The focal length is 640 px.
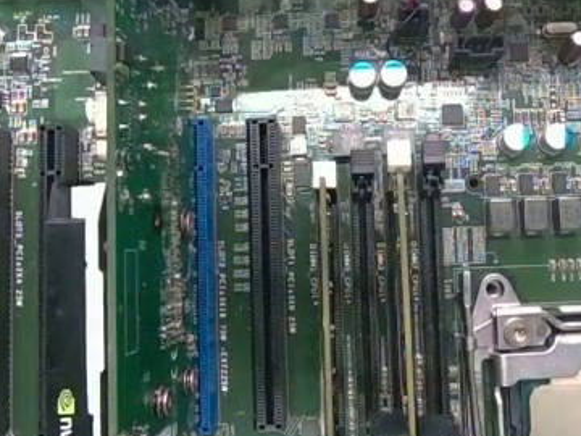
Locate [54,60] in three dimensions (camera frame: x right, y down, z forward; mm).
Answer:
(-72, -49, 205)

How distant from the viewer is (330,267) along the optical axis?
18.6 centimetres

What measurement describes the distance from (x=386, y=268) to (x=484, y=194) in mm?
38

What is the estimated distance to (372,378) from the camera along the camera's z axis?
187 mm

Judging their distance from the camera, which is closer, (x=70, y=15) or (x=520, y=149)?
(x=520, y=149)

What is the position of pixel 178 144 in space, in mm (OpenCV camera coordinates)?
(-28, -19, 169)

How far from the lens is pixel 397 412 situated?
0.15 meters

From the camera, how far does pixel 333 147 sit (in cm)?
19.0

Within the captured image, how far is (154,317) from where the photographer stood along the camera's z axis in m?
0.15

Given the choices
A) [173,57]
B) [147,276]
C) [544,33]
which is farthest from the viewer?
[544,33]

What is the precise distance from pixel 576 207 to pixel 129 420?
0.436 feet

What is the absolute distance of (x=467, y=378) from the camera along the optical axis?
0.605 feet

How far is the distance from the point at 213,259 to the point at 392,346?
2.31 inches

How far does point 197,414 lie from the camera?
0.18m

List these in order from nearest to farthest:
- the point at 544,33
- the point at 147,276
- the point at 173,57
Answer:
the point at 147,276
the point at 173,57
the point at 544,33

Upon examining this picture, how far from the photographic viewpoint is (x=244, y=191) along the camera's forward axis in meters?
0.20

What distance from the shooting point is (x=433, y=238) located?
18.9 centimetres

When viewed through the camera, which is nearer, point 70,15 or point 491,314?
point 491,314

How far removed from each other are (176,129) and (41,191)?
57 millimetres

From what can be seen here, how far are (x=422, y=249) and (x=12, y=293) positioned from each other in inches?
4.83

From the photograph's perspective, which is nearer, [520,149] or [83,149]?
[520,149]

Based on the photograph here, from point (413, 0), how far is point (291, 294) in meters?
0.09

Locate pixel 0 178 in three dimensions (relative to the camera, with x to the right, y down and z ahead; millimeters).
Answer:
(-85, -12, 200)
